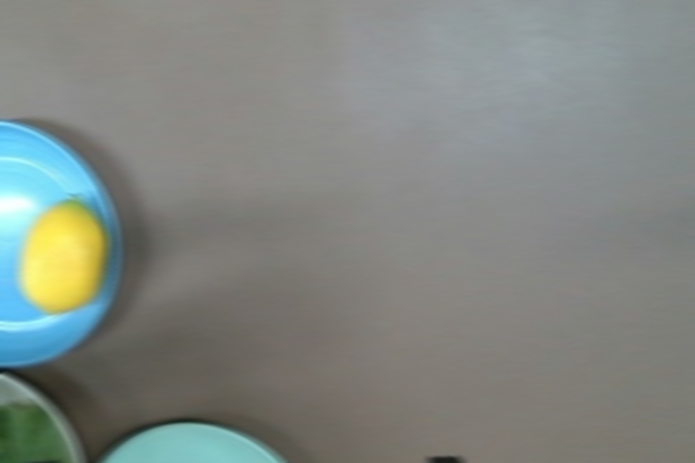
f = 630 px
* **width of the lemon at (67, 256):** 76 mm.
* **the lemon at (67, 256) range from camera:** 451 mm.
